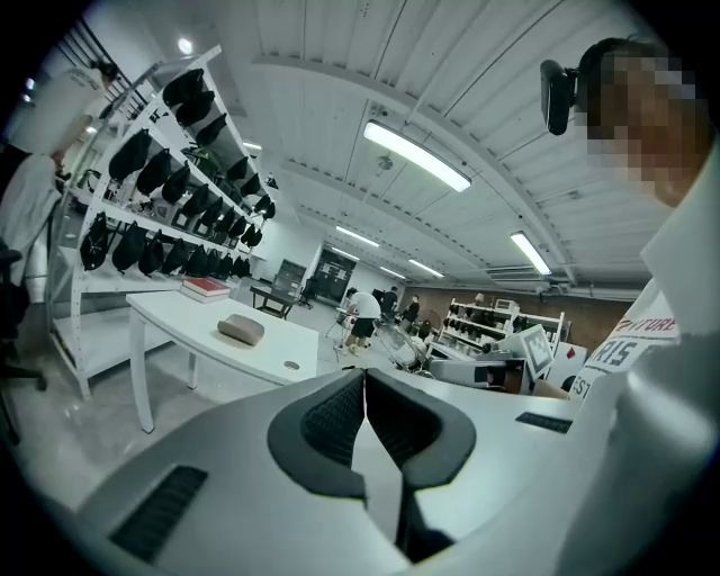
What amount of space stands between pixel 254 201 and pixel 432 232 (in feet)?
10.316

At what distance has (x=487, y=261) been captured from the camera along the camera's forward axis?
340.6cm

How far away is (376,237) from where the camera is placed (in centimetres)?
457.0

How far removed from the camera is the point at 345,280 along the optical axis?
483.8 cm

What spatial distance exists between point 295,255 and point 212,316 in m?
4.286

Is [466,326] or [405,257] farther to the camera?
[405,257]

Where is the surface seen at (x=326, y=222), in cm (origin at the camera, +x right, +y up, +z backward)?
(-94.5, 179.5, -450.2)

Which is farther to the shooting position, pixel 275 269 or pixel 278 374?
pixel 275 269

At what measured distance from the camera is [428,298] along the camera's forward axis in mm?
4874

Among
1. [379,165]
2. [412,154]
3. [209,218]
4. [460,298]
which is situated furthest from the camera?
[460,298]

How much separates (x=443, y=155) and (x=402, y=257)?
3.203m

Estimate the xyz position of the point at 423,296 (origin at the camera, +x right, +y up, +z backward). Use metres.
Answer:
(1.884, -0.295, -4.927)

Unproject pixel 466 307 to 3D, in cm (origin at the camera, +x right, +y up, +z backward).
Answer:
(274.8, -55.0, -400.5)

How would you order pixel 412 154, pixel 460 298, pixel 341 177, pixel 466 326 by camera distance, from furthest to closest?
pixel 460 298 → pixel 466 326 → pixel 341 177 → pixel 412 154

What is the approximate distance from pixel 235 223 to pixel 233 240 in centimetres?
47.1

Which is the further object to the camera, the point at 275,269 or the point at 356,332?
the point at 275,269

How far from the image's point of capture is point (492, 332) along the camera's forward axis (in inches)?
123.84

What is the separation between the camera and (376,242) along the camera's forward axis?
13.999ft

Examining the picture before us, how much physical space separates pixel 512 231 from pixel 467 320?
2.497m

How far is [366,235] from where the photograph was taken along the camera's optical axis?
4.577m

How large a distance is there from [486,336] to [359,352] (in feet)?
9.295

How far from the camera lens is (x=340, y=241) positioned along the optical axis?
464.6cm

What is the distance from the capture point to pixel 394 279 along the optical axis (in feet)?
16.770
